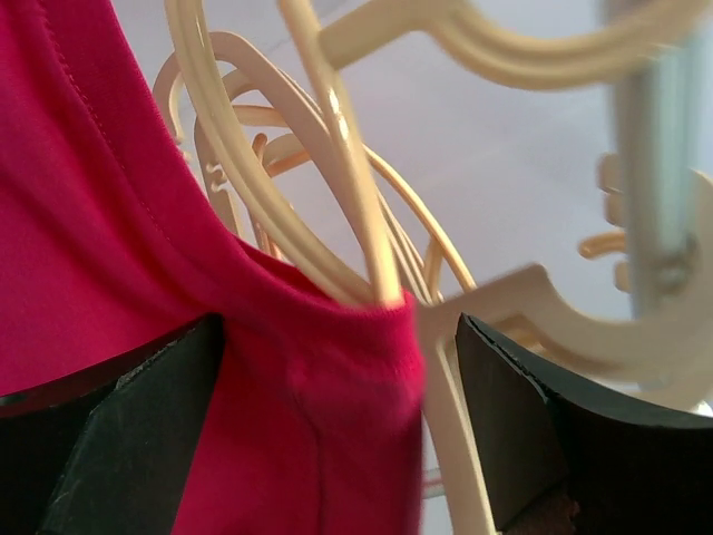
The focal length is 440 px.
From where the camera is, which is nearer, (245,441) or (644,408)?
(644,408)

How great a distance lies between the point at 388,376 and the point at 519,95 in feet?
1.57

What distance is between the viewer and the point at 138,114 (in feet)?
0.40

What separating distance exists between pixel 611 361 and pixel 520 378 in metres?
0.09

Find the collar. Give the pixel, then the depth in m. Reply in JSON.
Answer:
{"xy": [324, 369], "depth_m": 0.124}

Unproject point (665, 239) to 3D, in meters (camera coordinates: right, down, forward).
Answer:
(0.100, -0.011, 0.140)

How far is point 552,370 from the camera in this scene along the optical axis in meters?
0.10

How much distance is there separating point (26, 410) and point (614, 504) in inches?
3.50

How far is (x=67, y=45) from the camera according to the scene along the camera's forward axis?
0.12 m

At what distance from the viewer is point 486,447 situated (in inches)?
4.50

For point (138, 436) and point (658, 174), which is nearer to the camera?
point (138, 436)

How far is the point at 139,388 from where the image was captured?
92mm

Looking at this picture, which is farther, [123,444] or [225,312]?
[225,312]

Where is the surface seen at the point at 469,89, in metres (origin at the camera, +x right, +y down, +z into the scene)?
(0.133, -0.218, 0.514)

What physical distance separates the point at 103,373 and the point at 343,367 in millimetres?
59

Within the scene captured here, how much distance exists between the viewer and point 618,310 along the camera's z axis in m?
0.50

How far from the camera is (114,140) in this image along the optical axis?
12.4cm

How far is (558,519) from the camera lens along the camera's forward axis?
77 millimetres
